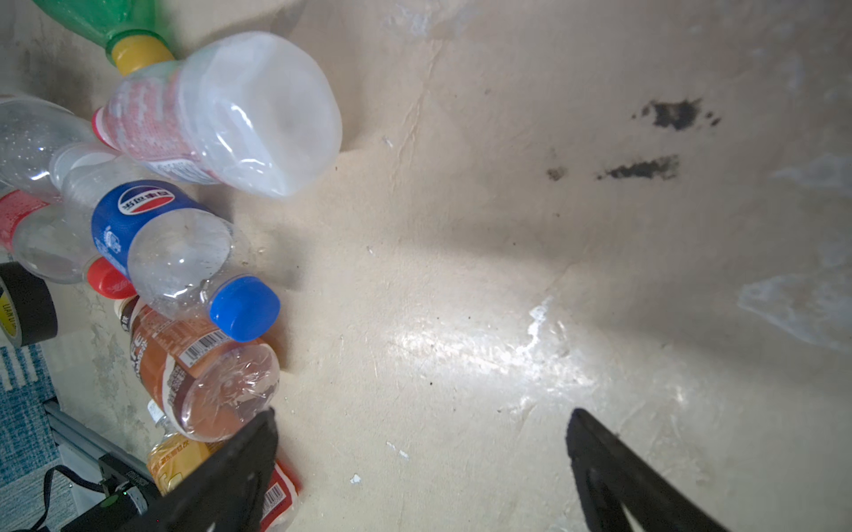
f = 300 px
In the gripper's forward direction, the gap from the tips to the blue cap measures 7.0 cm.
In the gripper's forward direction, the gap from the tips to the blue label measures 10.7 cm.
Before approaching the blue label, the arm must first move 16.1 cm left and 4.0 cm up.
